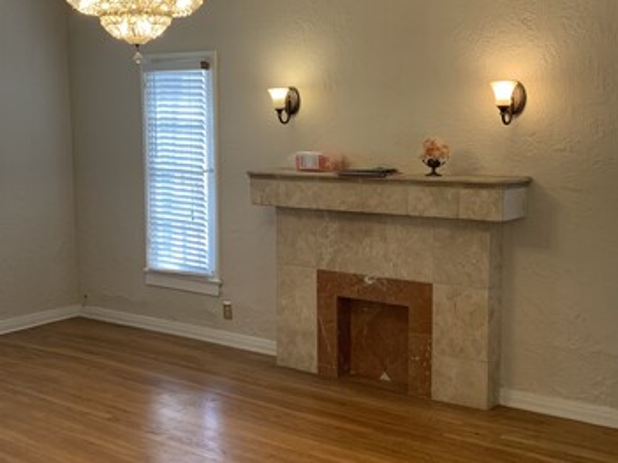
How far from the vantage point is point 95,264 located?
23.2 feet

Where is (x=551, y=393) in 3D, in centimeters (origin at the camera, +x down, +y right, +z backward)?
(89, 134, -486)

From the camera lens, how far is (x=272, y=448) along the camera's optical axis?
4.32 meters

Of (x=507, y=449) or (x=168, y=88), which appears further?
(x=168, y=88)

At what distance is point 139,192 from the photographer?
668 centimetres

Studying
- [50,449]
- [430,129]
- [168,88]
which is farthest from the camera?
[168,88]

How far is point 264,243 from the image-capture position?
601 centimetres

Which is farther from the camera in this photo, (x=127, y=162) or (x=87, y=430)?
(x=127, y=162)

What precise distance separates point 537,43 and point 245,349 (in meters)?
2.86

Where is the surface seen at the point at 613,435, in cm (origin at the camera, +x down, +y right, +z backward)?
(104, 155, -452)

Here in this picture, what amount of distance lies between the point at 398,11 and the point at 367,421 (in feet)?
7.85

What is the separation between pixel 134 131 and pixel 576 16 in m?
3.43

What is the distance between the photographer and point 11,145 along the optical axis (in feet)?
21.7

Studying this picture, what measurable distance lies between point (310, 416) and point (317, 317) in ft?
2.87

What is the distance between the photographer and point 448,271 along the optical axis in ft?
16.3

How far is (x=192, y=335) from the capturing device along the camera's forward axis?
6485 millimetres

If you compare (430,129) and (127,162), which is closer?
(430,129)

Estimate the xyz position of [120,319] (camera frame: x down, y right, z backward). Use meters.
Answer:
(0.71, -1.51, -6.93)

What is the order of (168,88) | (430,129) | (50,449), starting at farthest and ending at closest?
(168,88), (430,129), (50,449)

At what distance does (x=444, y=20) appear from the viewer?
5.03m

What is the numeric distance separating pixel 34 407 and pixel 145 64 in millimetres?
2773

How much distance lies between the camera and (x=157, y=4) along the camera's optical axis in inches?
141

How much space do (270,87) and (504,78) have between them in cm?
166
